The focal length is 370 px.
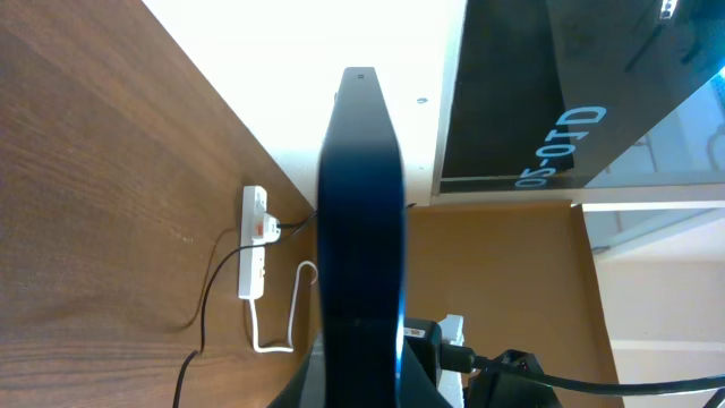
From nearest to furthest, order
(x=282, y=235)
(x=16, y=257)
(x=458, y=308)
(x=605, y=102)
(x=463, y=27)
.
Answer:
(x=16, y=257) < (x=463, y=27) < (x=605, y=102) < (x=282, y=235) < (x=458, y=308)

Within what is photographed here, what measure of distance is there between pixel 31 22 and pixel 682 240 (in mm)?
1862

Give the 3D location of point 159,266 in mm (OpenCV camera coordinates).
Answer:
(-247, 75, 442)

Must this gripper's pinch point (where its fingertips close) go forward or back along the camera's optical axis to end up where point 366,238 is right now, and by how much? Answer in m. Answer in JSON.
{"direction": "back", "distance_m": 0.042}

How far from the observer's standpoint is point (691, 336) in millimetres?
1626

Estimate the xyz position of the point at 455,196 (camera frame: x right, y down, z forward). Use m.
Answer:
(0.277, -0.025, 1.102)

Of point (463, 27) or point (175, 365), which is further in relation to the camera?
point (463, 27)

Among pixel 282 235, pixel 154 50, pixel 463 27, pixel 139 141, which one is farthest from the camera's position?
pixel 282 235

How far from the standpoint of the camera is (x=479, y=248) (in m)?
1.026

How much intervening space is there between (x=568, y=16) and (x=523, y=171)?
518 mm

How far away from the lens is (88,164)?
1.149 ft

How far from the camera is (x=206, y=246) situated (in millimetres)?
544

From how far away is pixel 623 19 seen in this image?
0.486 metres

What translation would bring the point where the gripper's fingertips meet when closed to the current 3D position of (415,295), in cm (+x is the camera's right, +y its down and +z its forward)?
(14.2, 21.3, 91.2)

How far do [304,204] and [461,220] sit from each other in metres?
0.451

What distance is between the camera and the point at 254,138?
0.710 metres

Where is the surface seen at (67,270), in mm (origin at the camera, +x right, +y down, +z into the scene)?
(-264, 58, 325)

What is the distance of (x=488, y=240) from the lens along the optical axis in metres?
1.031

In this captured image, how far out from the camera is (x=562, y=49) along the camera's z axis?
0.540 metres

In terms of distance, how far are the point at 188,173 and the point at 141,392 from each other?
27.1cm

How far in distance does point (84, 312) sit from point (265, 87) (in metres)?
0.389

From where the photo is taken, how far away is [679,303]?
166.6 cm

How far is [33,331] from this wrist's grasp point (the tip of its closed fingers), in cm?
34.1

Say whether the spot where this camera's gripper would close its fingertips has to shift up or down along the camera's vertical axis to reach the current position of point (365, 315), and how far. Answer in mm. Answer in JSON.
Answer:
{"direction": "up", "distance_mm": 17}

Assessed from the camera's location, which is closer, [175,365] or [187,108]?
[175,365]

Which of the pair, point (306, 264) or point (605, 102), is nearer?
point (605, 102)

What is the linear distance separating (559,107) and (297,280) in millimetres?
696
